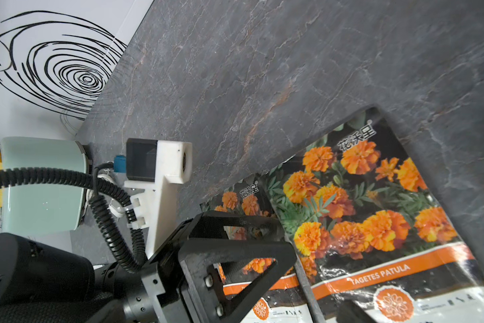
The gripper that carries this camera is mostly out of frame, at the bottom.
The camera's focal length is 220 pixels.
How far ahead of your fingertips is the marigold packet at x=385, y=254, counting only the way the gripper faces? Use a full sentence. The fingertips would draw even with the marigold packet at x=385, y=254 after a forward move of 0.069 metres.
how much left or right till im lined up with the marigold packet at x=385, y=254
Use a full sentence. The lateral move that lines the hand up with the marigold packet at x=385, y=254 is 0.117 metres to the right.
